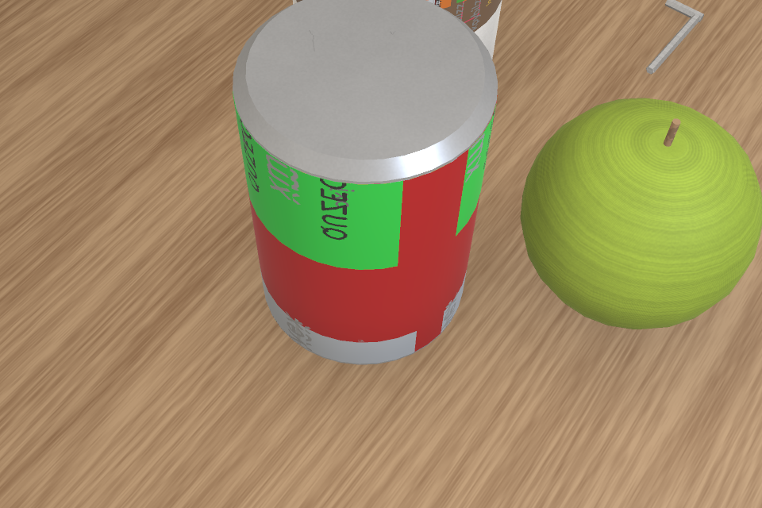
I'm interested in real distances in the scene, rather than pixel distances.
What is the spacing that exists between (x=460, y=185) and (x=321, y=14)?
0.211ft

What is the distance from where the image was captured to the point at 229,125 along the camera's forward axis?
0.389 meters

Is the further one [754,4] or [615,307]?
[754,4]

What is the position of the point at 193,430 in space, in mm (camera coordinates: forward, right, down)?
(313, -63, 59)

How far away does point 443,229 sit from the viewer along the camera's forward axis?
270 mm

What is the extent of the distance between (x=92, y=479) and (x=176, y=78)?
0.592 ft

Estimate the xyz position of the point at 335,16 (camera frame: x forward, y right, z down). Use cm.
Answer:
(26.8, -1.3, -6.8)

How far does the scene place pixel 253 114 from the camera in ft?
0.812

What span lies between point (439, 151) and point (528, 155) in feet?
0.490

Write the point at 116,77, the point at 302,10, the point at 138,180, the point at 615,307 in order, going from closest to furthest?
the point at 302,10 → the point at 615,307 → the point at 138,180 → the point at 116,77

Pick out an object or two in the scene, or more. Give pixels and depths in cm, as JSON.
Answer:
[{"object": "can", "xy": [364, 169], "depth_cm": 23.9}]

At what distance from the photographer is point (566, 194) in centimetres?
29.6

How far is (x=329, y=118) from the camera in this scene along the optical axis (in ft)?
0.806

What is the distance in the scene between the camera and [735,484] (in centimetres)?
30.6

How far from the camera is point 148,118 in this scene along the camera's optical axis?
391 millimetres

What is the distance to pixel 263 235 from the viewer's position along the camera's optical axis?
0.289 meters

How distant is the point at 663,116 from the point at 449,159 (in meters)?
0.094

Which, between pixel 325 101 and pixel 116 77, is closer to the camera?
pixel 325 101
